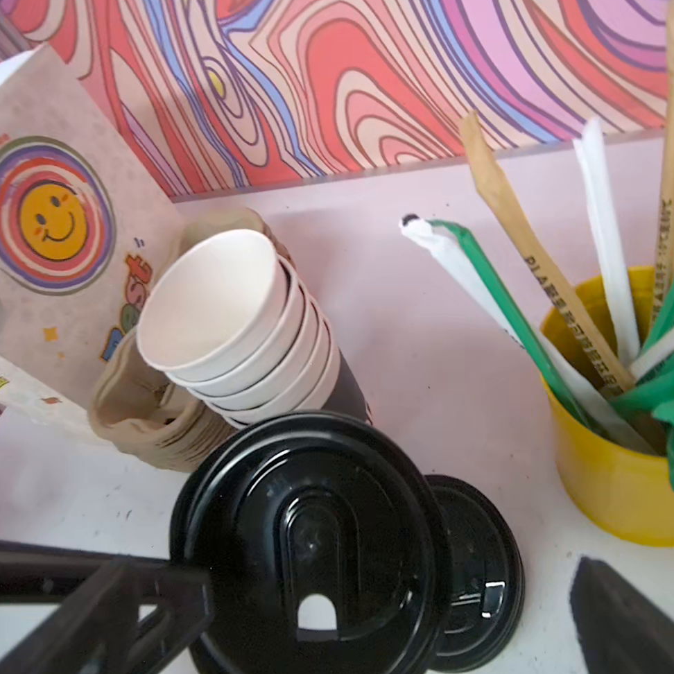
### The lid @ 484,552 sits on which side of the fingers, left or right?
right

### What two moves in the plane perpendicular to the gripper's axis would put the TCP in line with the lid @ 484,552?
2.8 inches to the right, 5.3 inches down

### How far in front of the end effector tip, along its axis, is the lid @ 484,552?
approx. 4.6 inches

